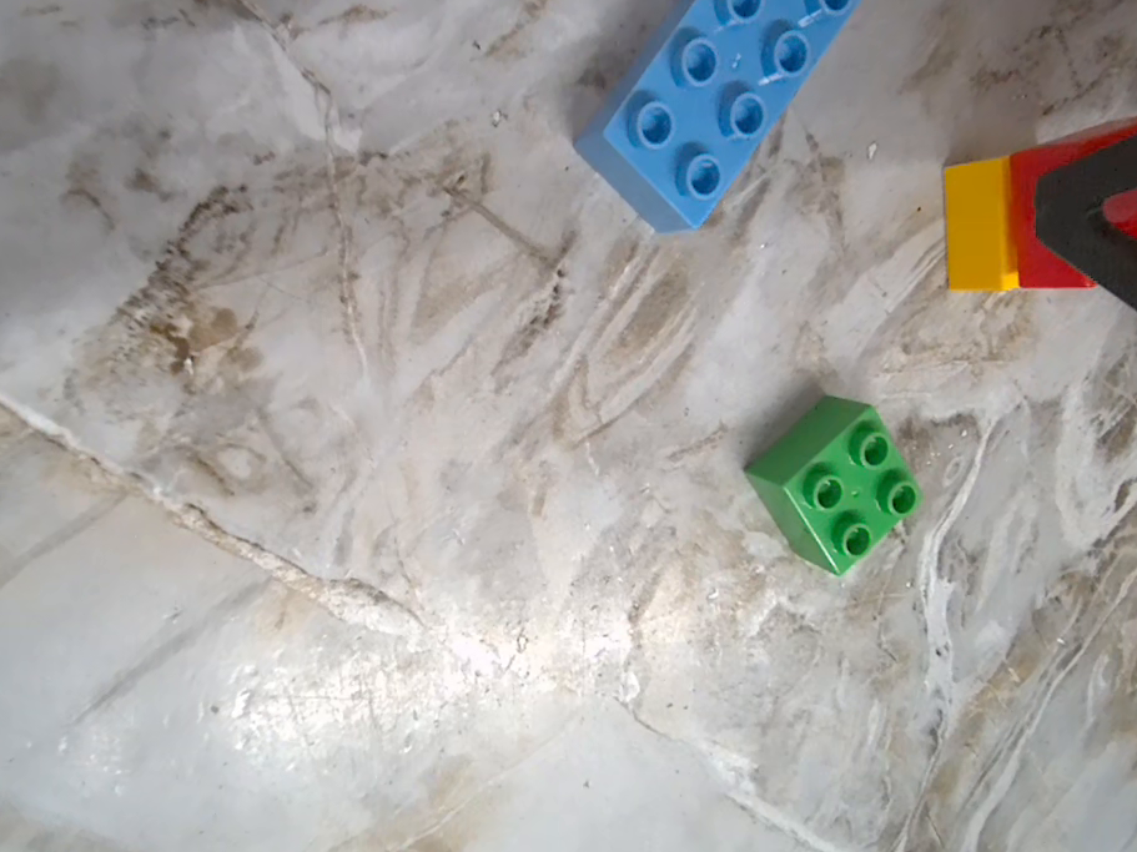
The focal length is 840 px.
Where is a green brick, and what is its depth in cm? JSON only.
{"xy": [833, 479], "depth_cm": 21.5}
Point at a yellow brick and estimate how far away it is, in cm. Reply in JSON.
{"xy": [982, 266], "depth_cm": 22.6}
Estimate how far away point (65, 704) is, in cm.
20.6
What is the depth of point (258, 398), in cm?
20.2
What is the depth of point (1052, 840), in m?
0.293
